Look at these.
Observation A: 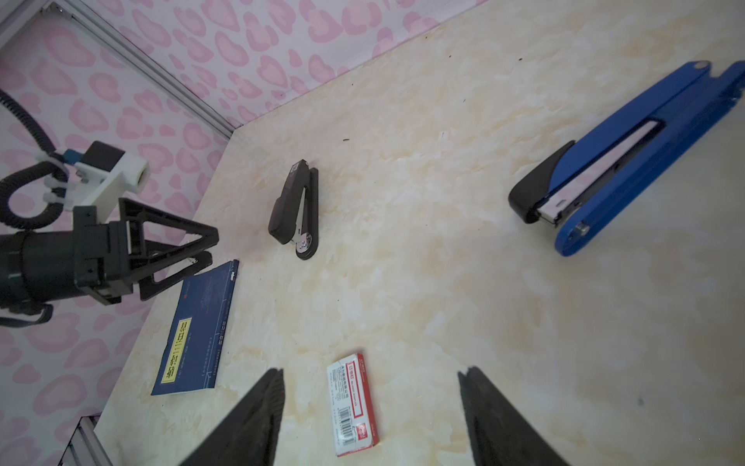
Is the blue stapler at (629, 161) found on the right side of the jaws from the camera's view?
Yes.
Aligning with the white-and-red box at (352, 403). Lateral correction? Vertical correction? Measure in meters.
Left by 0.014 meters, down by 0.146 meters.
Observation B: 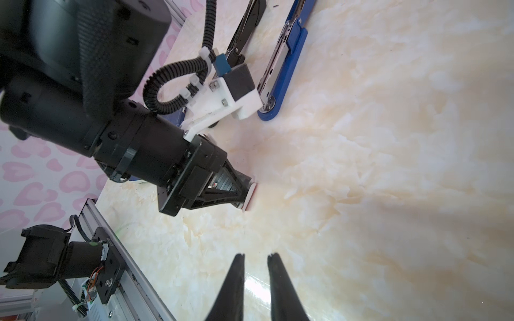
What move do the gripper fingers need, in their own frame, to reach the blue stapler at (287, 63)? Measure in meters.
Right by 0.052 meters, up by 0.089 meters, forward by 0.246 meters.
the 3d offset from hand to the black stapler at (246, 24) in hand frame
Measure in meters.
Left by 0.012 meters, up by 0.154 meters, forward by 0.373 meters.
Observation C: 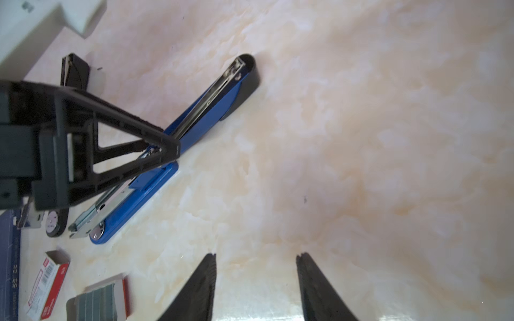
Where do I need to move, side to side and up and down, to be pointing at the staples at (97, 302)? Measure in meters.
Left by 0.183 meters, down by 0.145 meters.
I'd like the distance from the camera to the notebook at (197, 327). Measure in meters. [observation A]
0.425 meters.
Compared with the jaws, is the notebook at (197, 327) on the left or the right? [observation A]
Left.
